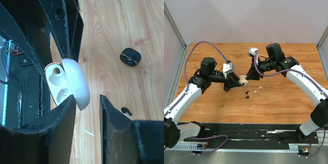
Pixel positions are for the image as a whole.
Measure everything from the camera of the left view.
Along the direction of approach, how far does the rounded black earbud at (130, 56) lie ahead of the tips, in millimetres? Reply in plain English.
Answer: The approach-axis offset between the TCP and the rounded black earbud at (130, 56) is 220 millimetres.
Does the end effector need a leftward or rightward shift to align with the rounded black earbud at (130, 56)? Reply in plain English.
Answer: Compared with the jaws, the rounded black earbud at (130, 56) is off to the right.
